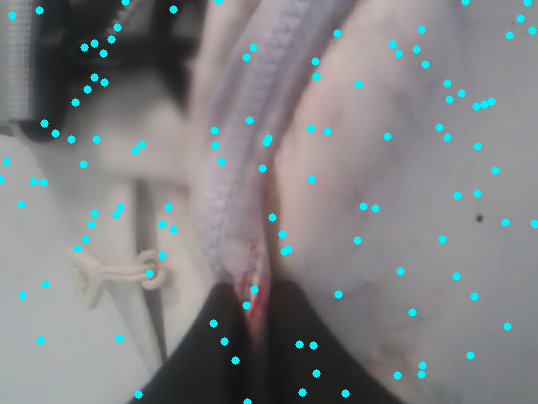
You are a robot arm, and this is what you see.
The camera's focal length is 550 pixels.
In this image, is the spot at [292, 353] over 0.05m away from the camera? yes
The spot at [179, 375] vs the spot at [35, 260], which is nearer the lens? the spot at [179, 375]
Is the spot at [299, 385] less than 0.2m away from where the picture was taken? yes
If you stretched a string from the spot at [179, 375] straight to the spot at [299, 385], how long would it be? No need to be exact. 0.02m
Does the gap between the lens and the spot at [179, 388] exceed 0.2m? no
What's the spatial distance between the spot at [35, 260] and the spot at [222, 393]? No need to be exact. 0.16m
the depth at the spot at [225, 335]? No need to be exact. 0.09m
